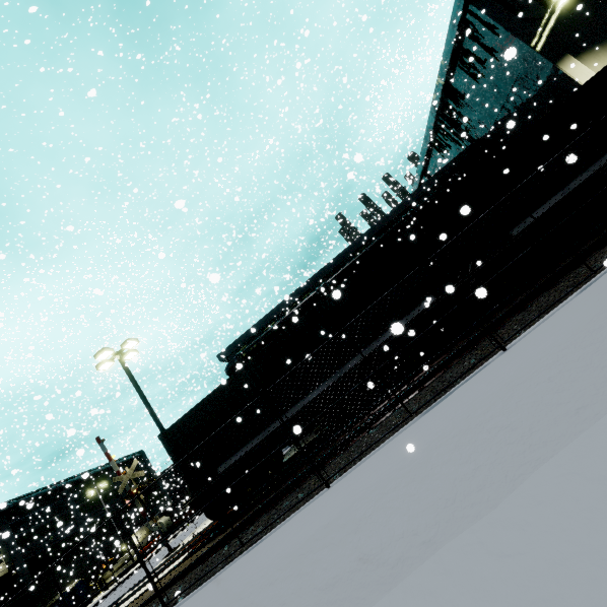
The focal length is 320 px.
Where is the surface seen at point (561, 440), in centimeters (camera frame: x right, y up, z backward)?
(238, -126, -292)

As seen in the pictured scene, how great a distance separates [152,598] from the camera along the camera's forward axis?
24.6 ft

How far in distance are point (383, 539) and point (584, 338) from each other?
10.7 feet

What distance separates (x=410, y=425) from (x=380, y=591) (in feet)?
10.7

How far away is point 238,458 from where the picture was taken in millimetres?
11767

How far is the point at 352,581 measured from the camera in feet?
10.5

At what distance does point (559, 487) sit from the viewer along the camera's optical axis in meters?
1.72

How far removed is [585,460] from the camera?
175cm

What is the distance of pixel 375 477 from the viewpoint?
15.2ft

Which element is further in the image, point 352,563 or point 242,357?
point 242,357

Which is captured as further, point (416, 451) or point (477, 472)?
point (416, 451)

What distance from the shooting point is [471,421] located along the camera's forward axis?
393cm

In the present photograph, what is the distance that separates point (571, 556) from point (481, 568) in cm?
45

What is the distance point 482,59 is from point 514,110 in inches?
169

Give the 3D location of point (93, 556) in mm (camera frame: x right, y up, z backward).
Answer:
(-26904, -32673, -41466)

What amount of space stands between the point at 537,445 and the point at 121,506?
6291 cm

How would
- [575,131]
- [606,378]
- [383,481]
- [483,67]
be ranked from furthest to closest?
[483,67]
[575,131]
[383,481]
[606,378]

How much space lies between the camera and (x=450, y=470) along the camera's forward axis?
3.50m

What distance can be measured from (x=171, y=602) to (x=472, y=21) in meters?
32.5

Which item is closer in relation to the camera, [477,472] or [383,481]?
[477,472]

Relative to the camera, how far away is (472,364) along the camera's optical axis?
6261 mm

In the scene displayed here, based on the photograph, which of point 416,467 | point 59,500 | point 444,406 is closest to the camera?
point 416,467

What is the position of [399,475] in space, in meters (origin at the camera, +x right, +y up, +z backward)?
(1.22, -2.18, -4.03)
